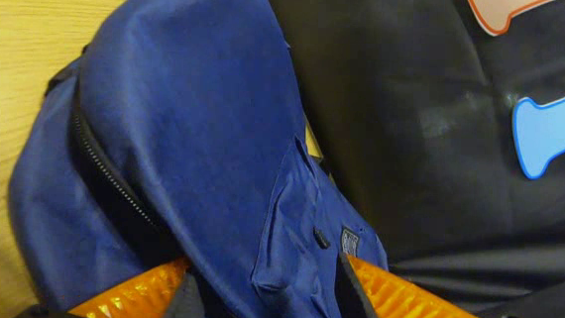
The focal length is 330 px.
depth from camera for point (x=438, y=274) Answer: About 55.6 cm.
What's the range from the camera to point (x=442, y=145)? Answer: About 45.3 cm.
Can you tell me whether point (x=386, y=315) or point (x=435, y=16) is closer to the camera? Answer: Point (x=386, y=315).
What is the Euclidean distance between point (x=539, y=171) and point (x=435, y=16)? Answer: About 34.9 cm.
